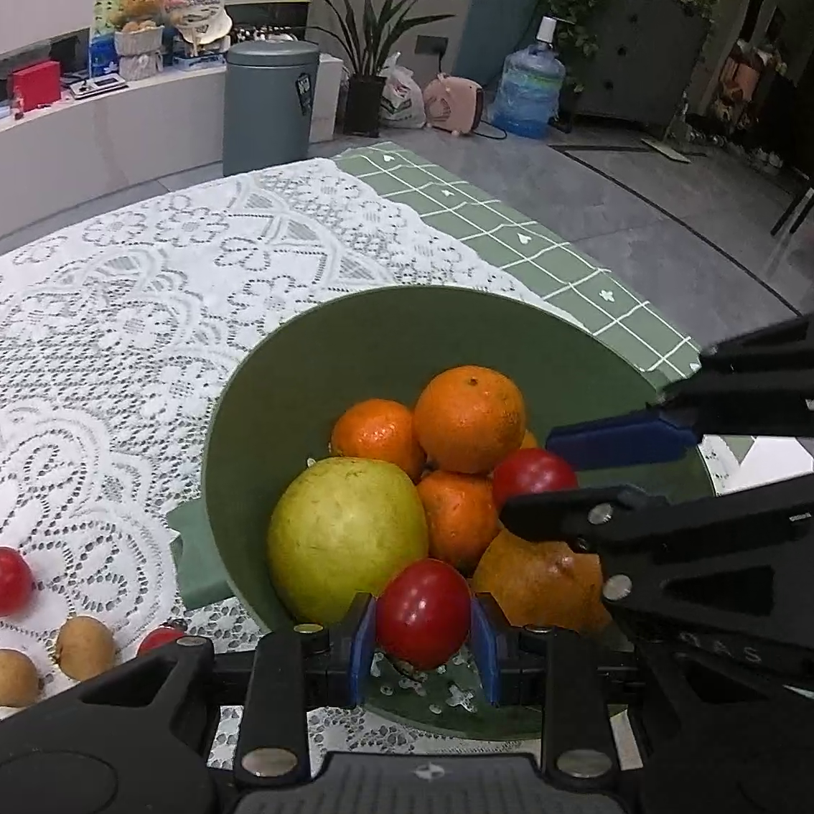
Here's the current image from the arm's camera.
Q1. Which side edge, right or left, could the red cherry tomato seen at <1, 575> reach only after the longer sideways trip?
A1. right

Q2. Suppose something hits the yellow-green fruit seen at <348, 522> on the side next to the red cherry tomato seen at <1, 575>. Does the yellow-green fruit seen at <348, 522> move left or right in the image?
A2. right

